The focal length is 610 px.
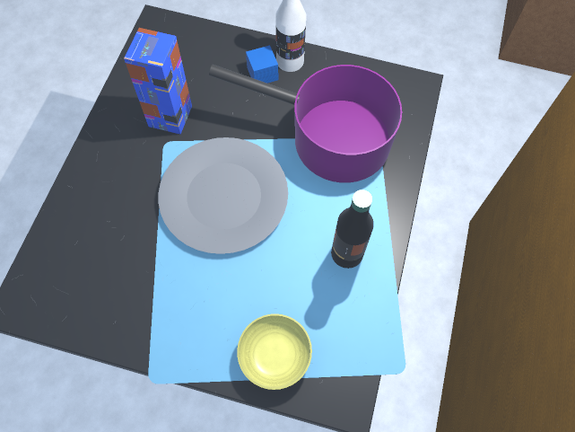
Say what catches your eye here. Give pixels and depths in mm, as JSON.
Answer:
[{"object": "pot", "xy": [337, 119], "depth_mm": 1235}, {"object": "bottle", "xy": [352, 231], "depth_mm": 968}, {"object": "bowl", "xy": [274, 351], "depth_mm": 1042}, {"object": "cube", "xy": [262, 65], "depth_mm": 1229}]

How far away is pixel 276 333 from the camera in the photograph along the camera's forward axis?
3.456 feet

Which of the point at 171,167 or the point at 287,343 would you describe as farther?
the point at 171,167

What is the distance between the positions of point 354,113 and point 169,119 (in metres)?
0.374

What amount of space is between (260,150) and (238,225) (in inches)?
6.38

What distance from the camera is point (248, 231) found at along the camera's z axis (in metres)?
1.125

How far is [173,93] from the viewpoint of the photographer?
111.6 centimetres

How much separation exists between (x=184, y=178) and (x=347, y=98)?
373 mm

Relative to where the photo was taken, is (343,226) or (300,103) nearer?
(343,226)

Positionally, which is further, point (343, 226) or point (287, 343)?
point (287, 343)

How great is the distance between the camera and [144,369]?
103.3 cm

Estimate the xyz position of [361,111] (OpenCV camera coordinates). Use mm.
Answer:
(152, -215, 1243)

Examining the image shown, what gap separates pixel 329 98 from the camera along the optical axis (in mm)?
1241

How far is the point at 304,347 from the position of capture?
103.3cm

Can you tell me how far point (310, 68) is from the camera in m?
1.292

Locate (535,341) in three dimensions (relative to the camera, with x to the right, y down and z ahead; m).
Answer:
(0.427, 0.216, 1.041)

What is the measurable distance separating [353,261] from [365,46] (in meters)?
1.288

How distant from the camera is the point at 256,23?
2189 mm
